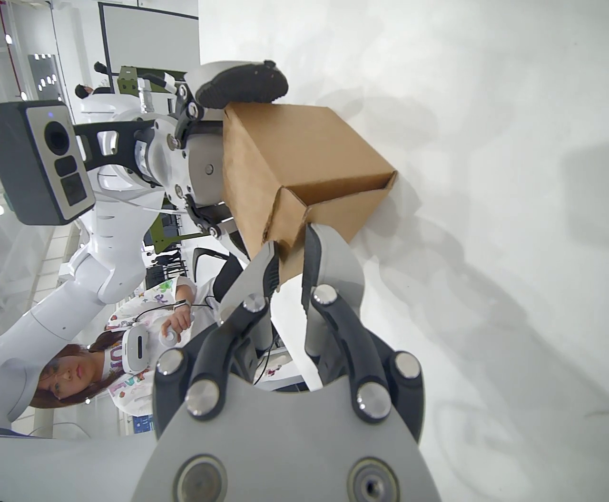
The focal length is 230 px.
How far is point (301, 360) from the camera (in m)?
0.34
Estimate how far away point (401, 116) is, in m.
0.13
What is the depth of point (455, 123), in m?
0.10
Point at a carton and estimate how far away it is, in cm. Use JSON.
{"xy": [290, 146], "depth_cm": 12.6}
